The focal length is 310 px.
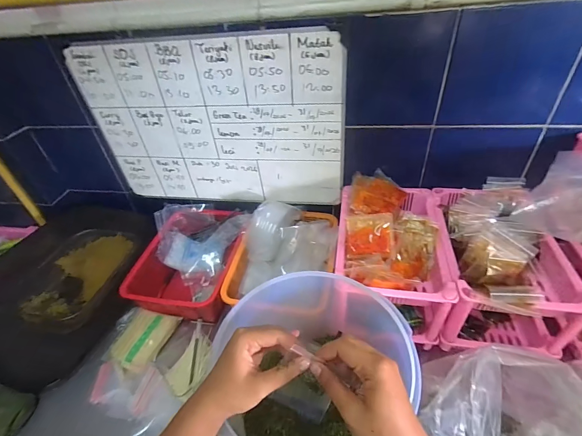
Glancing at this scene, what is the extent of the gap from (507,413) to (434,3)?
0.69 m

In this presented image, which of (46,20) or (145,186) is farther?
(145,186)

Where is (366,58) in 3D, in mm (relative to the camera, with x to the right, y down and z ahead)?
(140, -297, 573)

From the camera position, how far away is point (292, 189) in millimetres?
779

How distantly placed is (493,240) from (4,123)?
1121 millimetres

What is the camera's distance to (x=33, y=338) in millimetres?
773

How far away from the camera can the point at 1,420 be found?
57.8cm

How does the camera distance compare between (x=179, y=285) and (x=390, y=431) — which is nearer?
(x=390, y=431)

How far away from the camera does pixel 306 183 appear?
77.1 cm

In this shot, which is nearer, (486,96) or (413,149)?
(486,96)

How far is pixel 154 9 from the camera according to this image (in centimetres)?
58.1

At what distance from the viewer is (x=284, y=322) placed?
0.56m

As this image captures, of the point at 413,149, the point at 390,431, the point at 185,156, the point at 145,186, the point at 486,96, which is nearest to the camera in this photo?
the point at 390,431

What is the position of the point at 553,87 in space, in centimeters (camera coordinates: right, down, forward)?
(47.1, -23.4, 55.3)

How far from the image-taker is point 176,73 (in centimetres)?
63.5

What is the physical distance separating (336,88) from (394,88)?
11.4 cm

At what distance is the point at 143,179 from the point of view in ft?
2.77

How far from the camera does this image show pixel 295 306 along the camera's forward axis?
1.868ft

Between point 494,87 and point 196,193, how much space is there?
0.72 meters

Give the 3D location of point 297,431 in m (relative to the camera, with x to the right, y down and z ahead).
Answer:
(0.009, 0.321, 0.461)

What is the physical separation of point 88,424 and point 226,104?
75.6 centimetres

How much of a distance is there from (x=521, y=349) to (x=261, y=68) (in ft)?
2.17

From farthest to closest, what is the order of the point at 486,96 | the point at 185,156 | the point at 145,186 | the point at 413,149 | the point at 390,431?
the point at 145,186, the point at 185,156, the point at 413,149, the point at 486,96, the point at 390,431
